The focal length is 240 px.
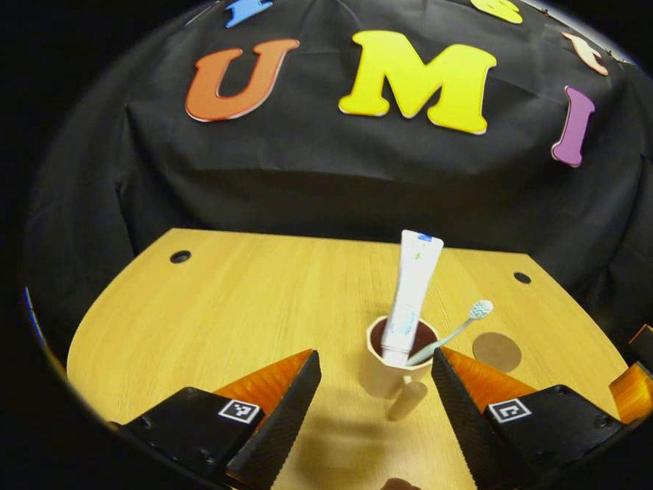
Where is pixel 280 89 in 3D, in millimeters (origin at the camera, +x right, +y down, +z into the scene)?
(-133, -400, 425)

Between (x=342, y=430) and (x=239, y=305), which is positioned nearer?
(x=342, y=430)

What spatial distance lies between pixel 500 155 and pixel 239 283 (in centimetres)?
65.4

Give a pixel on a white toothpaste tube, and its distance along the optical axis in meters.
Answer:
(412, 295), 0.197 meters

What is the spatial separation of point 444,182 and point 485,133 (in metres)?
0.18

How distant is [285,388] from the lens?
94mm

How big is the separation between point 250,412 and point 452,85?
0.65 metres

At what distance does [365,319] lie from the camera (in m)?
0.34

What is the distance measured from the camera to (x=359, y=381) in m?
0.23

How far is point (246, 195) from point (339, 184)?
22.8cm

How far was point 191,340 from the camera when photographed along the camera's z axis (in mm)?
279

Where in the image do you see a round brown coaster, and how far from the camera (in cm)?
(496, 352), 25.1 cm

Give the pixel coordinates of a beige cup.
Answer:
(383, 373)

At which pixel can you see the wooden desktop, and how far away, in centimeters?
(243, 310), 34.9 centimeters

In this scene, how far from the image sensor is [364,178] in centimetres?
49.4

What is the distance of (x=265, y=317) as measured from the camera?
1.108ft

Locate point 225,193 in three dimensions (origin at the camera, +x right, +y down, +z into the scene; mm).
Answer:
(-261, -145, 547)

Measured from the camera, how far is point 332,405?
208 millimetres

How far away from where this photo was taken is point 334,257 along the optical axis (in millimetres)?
510

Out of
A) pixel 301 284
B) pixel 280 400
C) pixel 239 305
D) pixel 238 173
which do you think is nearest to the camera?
pixel 280 400

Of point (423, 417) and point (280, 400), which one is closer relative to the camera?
point (280, 400)

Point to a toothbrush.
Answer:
(453,332)
